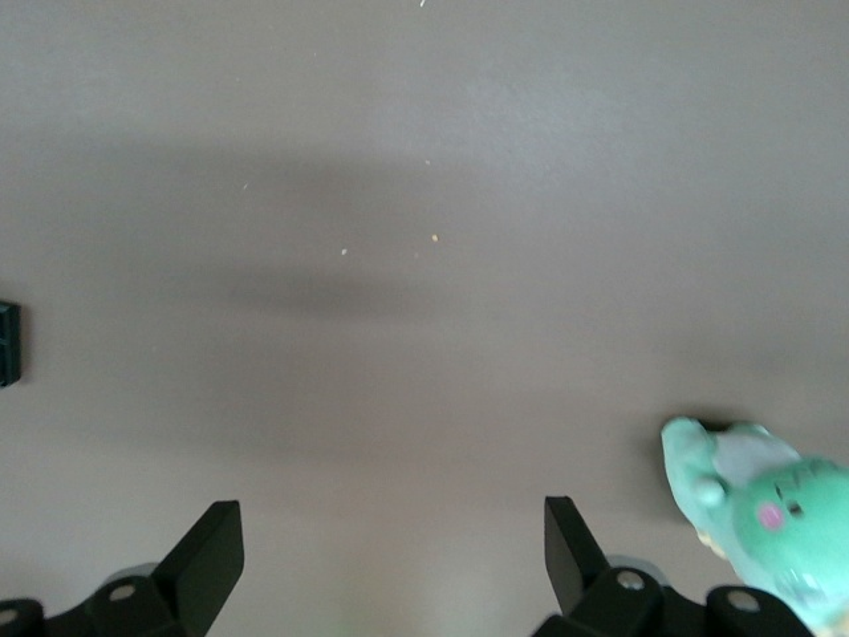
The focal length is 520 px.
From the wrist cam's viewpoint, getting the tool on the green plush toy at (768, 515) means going down.
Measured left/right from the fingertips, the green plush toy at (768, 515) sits 25.7 centimetres to the right.
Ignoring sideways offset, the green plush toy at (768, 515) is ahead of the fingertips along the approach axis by 18.8 centimetres.
